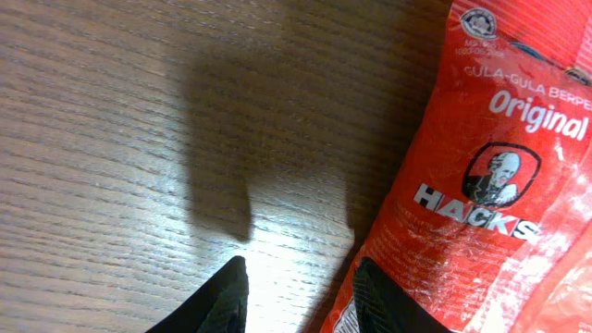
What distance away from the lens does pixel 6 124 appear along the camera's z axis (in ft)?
0.29

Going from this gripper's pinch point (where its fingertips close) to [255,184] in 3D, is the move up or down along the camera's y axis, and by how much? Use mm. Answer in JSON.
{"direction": "up", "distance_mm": 28}

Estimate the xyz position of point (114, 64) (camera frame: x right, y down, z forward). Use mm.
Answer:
(-53, -29, 86)

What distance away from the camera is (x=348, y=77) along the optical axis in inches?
3.68

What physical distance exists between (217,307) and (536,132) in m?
0.10

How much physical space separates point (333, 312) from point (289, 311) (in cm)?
1.7

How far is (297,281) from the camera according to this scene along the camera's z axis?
0.11 meters

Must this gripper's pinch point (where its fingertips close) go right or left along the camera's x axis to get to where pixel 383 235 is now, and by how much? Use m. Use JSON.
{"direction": "right", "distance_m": 0.030}

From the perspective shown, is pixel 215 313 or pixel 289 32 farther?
pixel 289 32

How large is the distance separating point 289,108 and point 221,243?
0.173ft

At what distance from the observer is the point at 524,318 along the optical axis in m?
0.12

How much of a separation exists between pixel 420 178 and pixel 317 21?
0.06 meters

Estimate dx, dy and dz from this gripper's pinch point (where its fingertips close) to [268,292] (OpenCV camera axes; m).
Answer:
(-0.010, 0.014, 0.019)

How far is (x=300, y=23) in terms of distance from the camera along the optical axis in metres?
0.09

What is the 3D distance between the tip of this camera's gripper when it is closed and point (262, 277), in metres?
0.02

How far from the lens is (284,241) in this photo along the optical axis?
10.8cm

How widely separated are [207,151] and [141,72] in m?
0.03

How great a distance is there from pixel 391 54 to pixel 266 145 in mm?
48

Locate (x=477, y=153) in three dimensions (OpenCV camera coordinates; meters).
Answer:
(0.051, -0.004, 0.085)

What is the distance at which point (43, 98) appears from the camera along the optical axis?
0.09 meters

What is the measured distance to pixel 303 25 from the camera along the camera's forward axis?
0.288 ft

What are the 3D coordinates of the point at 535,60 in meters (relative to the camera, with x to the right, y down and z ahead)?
(0.067, -0.030, 0.084)

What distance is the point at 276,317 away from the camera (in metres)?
0.12

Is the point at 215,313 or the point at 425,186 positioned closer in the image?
the point at 215,313
